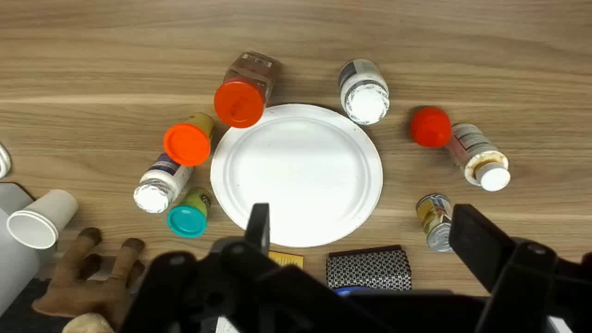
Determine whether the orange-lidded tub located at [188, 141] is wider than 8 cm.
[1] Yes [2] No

2

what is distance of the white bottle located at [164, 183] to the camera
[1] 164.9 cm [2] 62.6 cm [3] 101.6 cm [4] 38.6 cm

4

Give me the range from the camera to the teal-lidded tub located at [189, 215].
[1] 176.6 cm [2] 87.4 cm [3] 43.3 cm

3

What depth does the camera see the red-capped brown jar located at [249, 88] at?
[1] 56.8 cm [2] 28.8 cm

2

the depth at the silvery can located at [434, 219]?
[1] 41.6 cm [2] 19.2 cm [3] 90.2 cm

1

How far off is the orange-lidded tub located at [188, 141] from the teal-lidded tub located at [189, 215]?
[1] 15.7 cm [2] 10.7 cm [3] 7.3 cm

2

